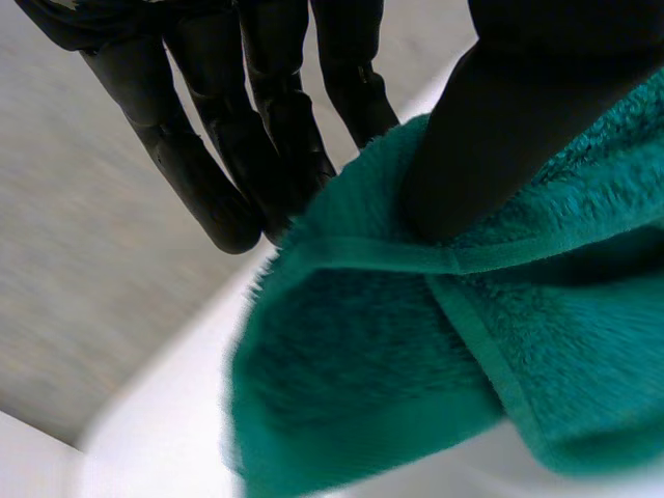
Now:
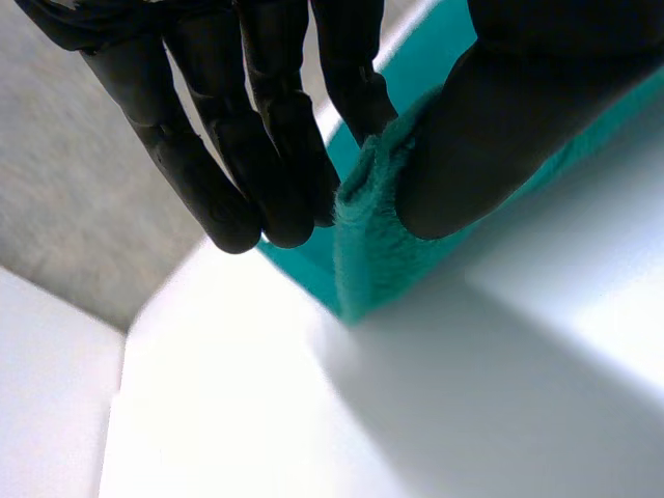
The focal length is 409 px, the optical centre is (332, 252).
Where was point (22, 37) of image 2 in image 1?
[8, 161]
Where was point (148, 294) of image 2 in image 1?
[103, 401]
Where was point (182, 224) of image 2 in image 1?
[146, 331]
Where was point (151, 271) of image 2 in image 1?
[109, 378]
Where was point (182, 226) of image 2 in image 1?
[146, 333]
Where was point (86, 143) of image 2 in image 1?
[57, 256]
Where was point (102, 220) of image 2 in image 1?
[63, 329]
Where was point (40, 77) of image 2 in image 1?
[20, 195]
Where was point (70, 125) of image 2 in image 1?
[43, 238]
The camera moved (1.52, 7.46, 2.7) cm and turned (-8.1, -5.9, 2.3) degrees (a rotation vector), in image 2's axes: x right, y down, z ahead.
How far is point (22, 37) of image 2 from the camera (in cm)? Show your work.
Match in image 1: (8, 161)
Lens distortion: small
With the camera's turn undone = (8, 161) rotated by (8.1, 5.9, -2.3) degrees = (57, 119)
Shift in y = 119 - 37 = 82 px
Pixels from centre = 119 - 252 = -133 px
Depth = (focal length * move down - pixels from centre * move ahead) / shift = (409 * 7.46 - (-133) * 2.7) / 82 = (3051.14 - (-359.1)) / 82 = 3410.24 / 82 = 41.6 cm
